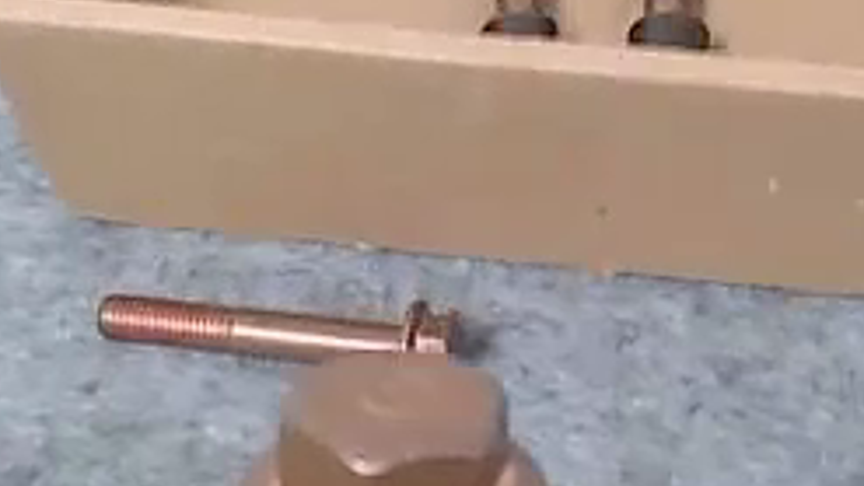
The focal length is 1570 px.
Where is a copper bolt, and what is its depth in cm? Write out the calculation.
Pixel: (225, 330)
Edges: (99, 325), (455, 334)
Size in pixels = √((455 − 99)² + (334 − 325)²) = 356 px
Real size ≈ 7.5 cm
Distance = focal length × real size / size in pixels = 1570 × 7.5 / 356 = 33.1 cm
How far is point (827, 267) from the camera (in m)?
0.317
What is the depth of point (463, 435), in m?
0.104
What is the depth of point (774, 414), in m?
0.315
